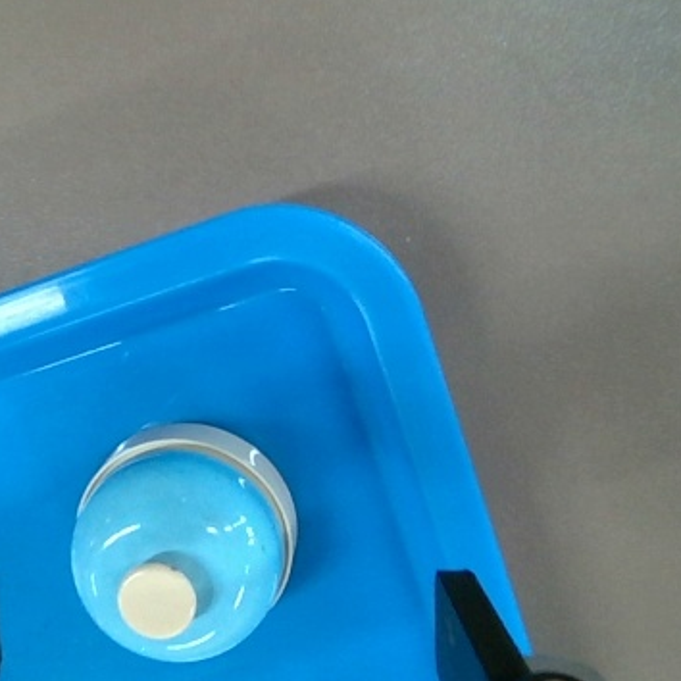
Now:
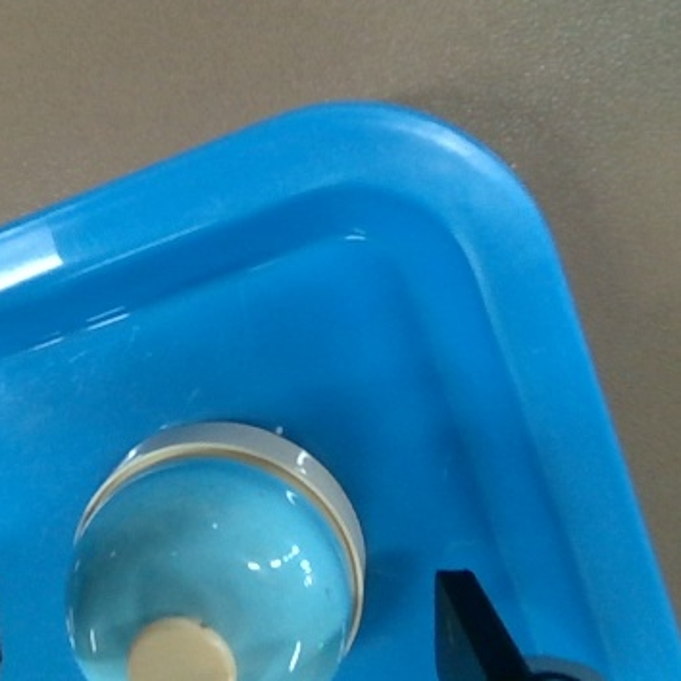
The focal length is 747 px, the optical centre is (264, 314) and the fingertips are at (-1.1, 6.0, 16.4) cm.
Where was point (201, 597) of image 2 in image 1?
[173, 551]
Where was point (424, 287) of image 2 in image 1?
[339, 328]
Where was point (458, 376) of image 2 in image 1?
[363, 391]
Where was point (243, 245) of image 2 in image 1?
[206, 295]
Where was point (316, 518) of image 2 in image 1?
[258, 496]
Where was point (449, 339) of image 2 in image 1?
[356, 365]
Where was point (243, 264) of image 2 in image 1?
[208, 308]
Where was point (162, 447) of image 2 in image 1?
[146, 442]
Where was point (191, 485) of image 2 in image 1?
[166, 471]
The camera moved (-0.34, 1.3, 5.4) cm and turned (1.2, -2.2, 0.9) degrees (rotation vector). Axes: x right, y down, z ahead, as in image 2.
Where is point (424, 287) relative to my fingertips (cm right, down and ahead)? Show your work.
Match in image 1: (339, 328)
Lens distortion: small
Without the rotation = (339, 328) rotated by (-1.2, 2.2, -0.9) degrees = (368, 342)
Disparity in x = 368 - 424 = -56 px
Pixels from centre = 368 - 264 = 104 px
Depth = (focal length × move right - pixels from centre × move ahead) / disparity = (747 × (-0.34) - 104 × 5.4) / (-56) = (-253.98 - 561.6) / (-56) = -815.58 / (-56) = 14.6 cm
Right of the camera = (x - centre x) × depth / focal length = (424 - 264) × 14.6 / 747 = 3.1 cm
Down from the camera = (y - centre y) × depth / focal length = (287 - 314) × 14.6 / 747 = -0.5 cm
Offset = (right, down, depth) - fingertips = (3.1, -0.5, 14.6) - (-1.1, 6.0, 16.4) = (4.2, -6.5, -1.8) cm
Between the fingers? no
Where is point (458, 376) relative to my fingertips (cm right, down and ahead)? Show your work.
Match in image 1: (363, 391)
Lens distortion: small
Without the rotation = (363, 391) rotated by (-1.2, 2.2, -0.9) degrees = (394, 406)
Disparity in x = 394 - 458 = -64 px
Pixels from centre = 394 - 264 = 130 px
Depth = (focal length × move right - pixels from centre × move ahead) / disparity = (747 × (-0.34) - 130 × 5.4) / (-64) = (-253.98 - 702) / (-64) = -955.98 / (-64) = 14.9 cm
Right of the camera = (x - centre x) × depth / focal length = (458 - 264) × 14.9 / 747 = 3.9 cm
Down from the camera = (y - centre y) × depth / focal length = (376 - 314) × 14.9 / 747 = 1.2 cm
Offset = (right, down, depth) - fingertips = (3.9, 1.2, 14.9) - (-1.1, 6.0, 16.4) = (5.0, -4.8, -1.5) cm
Between the fingers? no
